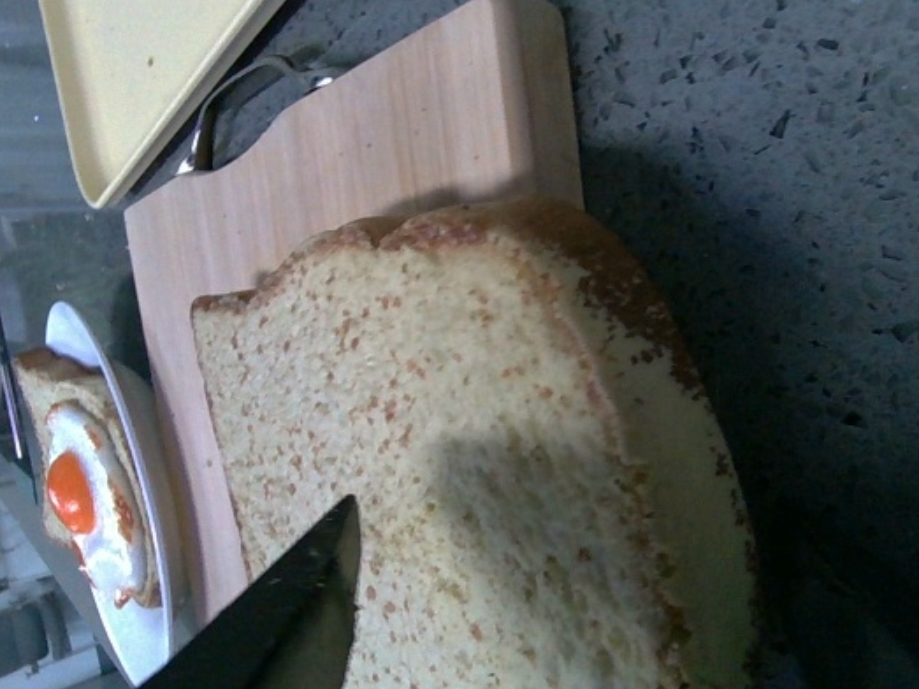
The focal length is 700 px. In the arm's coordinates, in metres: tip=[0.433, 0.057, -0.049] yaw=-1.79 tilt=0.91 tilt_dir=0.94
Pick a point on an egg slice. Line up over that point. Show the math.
Egg slice: pixel (90, 494)
Spot straight below the gripper: (549, 515)
Offset right in the image ≈ -0.299 m
Offset up in the image ≈ -0.094 m (measured parallel to the ground, though from here the point appears above the landing spot)
Image right, in the arm's axes = (cos(yaw), sin(yaw)) = (cos(-1.79), sin(-1.79)) = (-0.217, -0.976)
Image up, in the arm's axes = (-sin(yaw), cos(yaw)) = (0.976, -0.217)
Move = offset right · image right + offset up · image up = -0.299 · (-0.217, -0.976) + (-0.094) · (0.976, -0.217) = (-0.027, 0.312) m
Goal = tip + move = (0.433, 0.057) + (-0.027, 0.312) = (0.406, 0.369) m
Distance to move = √((-0.027)² + 0.312²) = 0.313 m
Already lined up (within 0.02 m)? 0.313 ≥ 0.02, so no
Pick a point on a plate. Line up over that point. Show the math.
Plate: pixel (148, 635)
Spot straight below the gripper: (549, 515)
Offset right in the image ≈ -0.274 m
Offset up in the image ≈ -0.163 m
Image right, in the arm's axes = (cos(yaw), sin(yaw)) = (cos(-1.79), sin(-1.79)) = (-0.217, -0.976)
Image up, in the arm's axes = (-sin(yaw), cos(yaw)) = (0.976, -0.217)
Move = offset right · image right + offset up · image up = -0.274 · (-0.217, -0.976) + (-0.163) · (0.976, -0.217) = (-0.100, 0.303) m
Goal = tip + move = (0.433, 0.057) + (-0.100, 0.303) = (0.333, 0.360) m
Distance to move = √((-0.100)² + 0.303²) = 0.319 m
Already lined up (within 0.02 m)? 0.319 ≥ 0.02, so no
